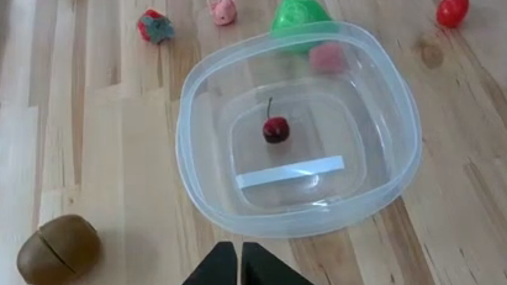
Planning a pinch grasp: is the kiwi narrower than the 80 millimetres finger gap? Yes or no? Yes
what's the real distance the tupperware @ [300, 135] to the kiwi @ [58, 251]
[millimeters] Approximately 219 millimetres
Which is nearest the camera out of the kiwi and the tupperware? The kiwi
